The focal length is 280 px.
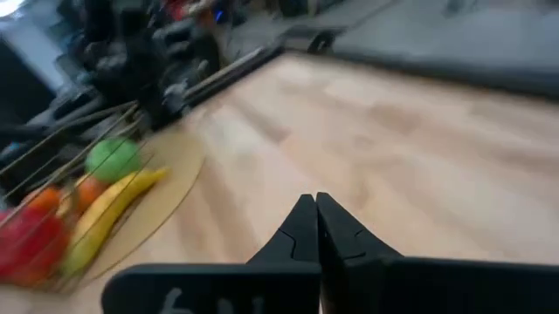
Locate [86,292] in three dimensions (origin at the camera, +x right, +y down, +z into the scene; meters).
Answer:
(-0.242, 0.165, 0.344)

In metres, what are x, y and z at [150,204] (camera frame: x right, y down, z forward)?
(-0.208, 0.072, 0.442)

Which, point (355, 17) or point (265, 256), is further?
point (355, 17)

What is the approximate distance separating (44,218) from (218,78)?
0.536 metres

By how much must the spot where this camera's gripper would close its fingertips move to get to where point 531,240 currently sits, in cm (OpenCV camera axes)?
(16.6, 4.0, 8.9)

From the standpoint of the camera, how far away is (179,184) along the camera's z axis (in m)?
0.454

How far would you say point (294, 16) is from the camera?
4900mm

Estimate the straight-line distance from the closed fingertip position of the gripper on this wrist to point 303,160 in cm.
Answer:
26.6

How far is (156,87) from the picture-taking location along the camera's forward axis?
0.671 meters

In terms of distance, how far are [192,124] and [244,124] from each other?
0.174 meters

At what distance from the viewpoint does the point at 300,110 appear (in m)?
0.485

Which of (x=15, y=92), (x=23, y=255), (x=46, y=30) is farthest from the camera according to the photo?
(x=46, y=30)

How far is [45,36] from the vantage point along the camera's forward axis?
3466 millimetres

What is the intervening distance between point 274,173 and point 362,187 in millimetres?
126

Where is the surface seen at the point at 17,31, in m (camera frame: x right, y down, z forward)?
(-3.108, -1.483, 3.278)

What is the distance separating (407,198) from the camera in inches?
10.48

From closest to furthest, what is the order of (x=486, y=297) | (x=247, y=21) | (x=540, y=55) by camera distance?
(x=486, y=297) → (x=540, y=55) → (x=247, y=21)

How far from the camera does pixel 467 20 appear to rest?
2436mm

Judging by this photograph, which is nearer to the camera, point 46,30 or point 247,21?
point 46,30

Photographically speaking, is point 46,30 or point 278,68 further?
point 46,30

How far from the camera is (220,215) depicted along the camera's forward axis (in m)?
0.355

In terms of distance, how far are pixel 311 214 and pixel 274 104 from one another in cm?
47.7

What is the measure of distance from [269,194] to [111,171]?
28.9 cm

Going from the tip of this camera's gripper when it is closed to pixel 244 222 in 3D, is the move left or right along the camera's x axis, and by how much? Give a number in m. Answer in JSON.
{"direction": "left", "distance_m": 0.056}

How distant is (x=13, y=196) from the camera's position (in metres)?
0.622

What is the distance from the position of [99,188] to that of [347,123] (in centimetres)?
41.6

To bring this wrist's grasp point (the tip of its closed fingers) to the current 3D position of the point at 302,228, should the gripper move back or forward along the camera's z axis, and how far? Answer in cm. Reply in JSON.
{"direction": "back", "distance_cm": 3.3}
